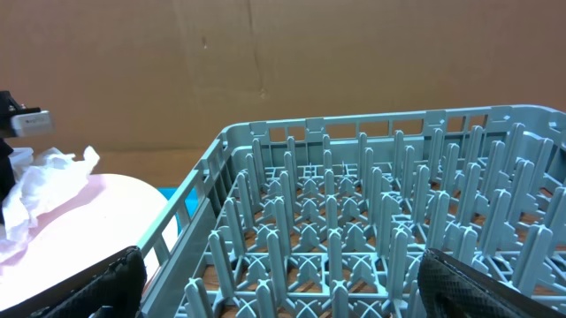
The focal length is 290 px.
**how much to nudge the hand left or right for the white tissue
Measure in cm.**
Left: 26.7 cm

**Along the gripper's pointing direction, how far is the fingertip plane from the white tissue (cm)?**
20.5 cm

